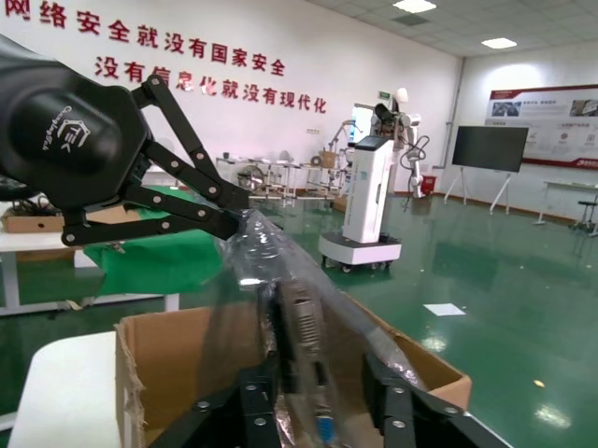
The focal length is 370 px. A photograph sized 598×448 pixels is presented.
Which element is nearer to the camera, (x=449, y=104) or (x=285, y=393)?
(x=285, y=393)

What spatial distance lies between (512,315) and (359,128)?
453.8 centimetres

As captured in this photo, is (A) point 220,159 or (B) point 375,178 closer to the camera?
(B) point 375,178

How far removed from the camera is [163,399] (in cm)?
46.5

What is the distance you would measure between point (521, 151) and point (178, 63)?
5.57 metres

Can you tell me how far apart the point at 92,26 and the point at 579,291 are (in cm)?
624.8

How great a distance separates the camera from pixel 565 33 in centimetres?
544.9

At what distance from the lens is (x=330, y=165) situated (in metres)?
5.99

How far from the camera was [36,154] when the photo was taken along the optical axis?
0.613 feet

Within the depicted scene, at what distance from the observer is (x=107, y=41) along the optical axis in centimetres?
479.3

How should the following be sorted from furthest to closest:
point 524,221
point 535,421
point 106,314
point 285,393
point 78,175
point 524,221, point 106,314, point 535,421, point 78,175, point 285,393

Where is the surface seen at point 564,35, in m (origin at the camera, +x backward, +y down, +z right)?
(-5.516, -2.923, 4.021)

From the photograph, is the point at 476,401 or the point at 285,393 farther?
the point at 476,401

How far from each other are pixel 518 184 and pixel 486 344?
16.663ft

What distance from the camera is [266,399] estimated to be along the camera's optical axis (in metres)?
0.11

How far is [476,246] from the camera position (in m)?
4.42

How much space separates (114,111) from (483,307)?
3030mm

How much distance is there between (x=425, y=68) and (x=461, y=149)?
5.480 ft

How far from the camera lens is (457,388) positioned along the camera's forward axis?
350 mm

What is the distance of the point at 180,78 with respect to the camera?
5.29 meters

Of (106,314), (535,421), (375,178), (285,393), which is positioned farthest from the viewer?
(375,178)

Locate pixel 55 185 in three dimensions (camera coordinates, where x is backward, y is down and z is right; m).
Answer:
(-0.193, -0.022, -0.131)

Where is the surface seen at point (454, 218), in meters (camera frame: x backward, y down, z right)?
(-5.876, -0.123, 2.472)
